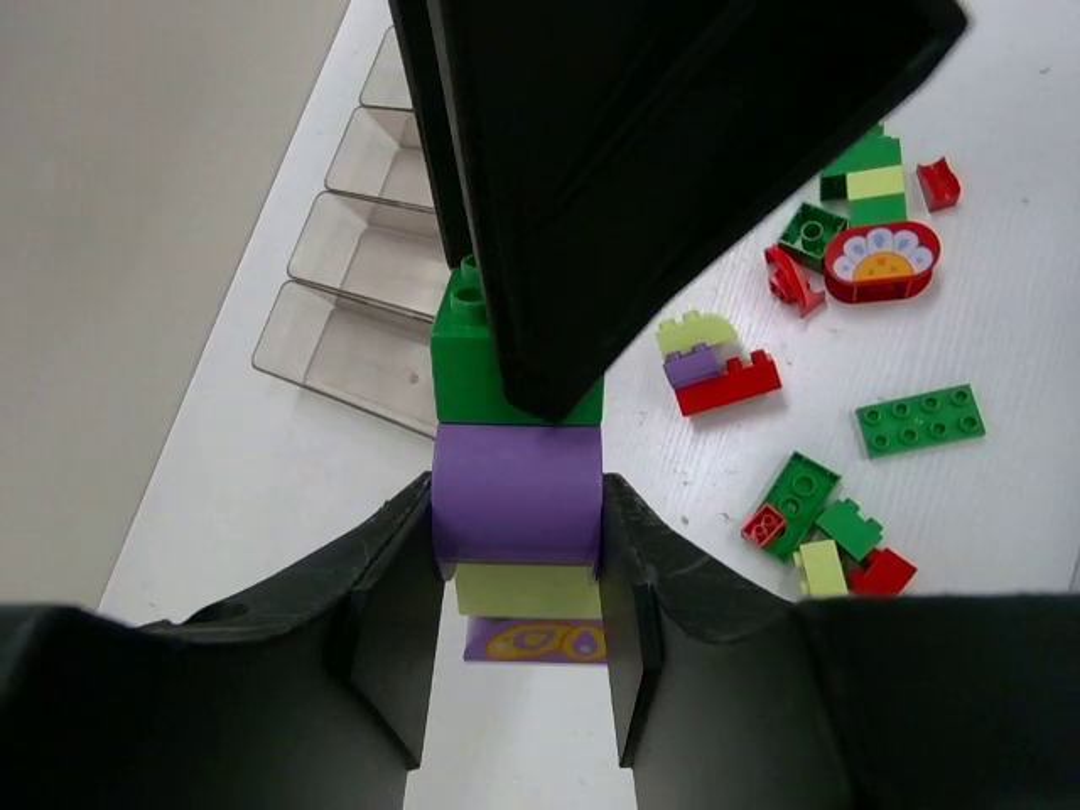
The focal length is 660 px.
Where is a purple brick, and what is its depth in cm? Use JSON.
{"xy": [684, 367], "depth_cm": 40.5}
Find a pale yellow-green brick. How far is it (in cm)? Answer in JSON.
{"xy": [500, 591], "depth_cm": 15.4}
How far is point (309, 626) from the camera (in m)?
0.067
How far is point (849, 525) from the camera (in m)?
0.372
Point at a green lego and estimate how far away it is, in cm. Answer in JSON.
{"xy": [935, 417], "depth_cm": 39.2}
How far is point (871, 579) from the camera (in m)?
0.363
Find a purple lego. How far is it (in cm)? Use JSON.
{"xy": [496, 640], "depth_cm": 16.8}
